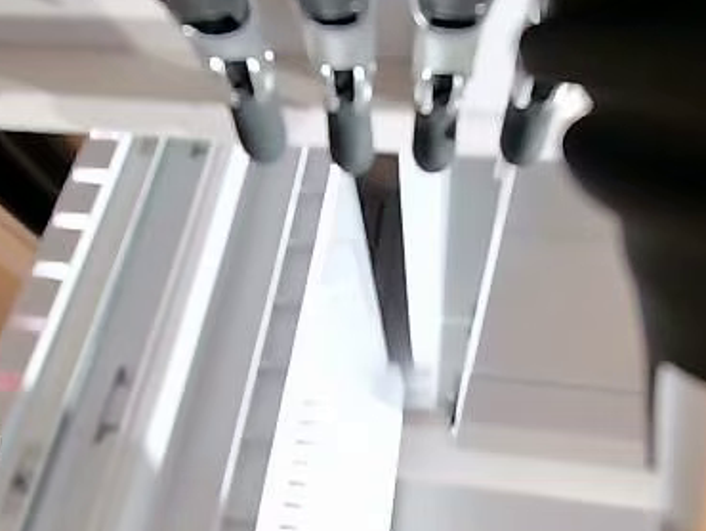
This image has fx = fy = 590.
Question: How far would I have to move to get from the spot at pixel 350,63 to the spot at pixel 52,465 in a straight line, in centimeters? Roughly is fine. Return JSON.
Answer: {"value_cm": 23}

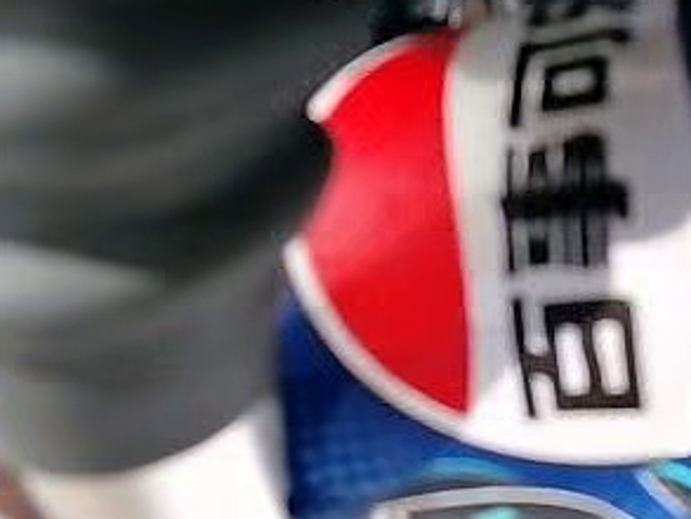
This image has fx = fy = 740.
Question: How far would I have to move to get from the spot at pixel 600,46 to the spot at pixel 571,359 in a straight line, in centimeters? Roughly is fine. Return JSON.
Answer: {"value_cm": 3}

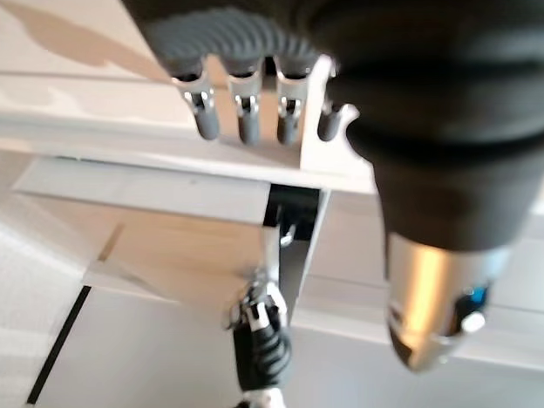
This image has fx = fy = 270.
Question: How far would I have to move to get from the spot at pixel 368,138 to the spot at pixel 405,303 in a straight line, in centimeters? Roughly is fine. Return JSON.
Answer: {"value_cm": 6}

